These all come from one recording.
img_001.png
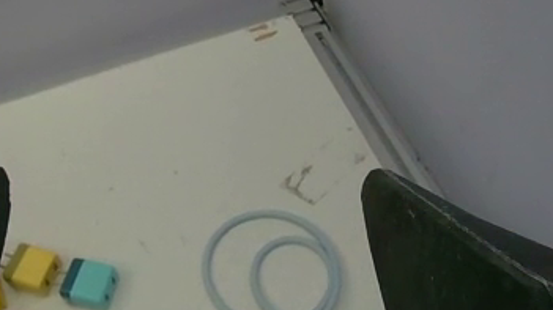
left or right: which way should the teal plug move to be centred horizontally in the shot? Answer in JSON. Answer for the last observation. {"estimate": "right"}
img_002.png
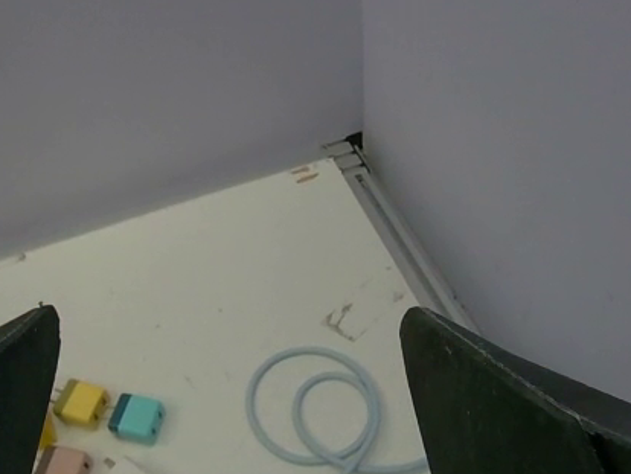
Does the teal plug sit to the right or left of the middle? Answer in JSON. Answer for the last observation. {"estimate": "left"}
